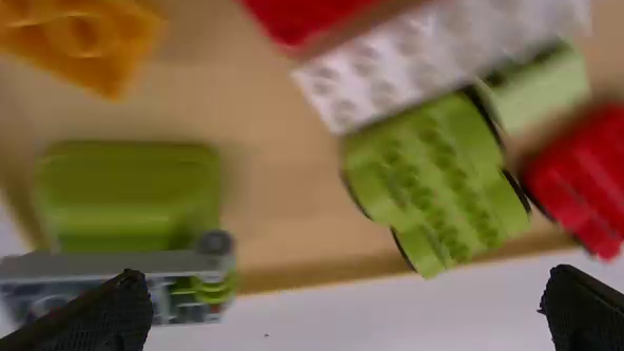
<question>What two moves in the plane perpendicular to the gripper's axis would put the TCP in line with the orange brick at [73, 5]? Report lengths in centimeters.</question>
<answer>It's 7 cm to the left and 6 cm up.</answer>
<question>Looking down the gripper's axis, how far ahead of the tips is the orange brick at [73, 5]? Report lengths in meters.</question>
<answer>About 0.05 m.</answer>
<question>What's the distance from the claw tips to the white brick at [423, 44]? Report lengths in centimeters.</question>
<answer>Around 8 cm to the white brick at [423, 44].</answer>
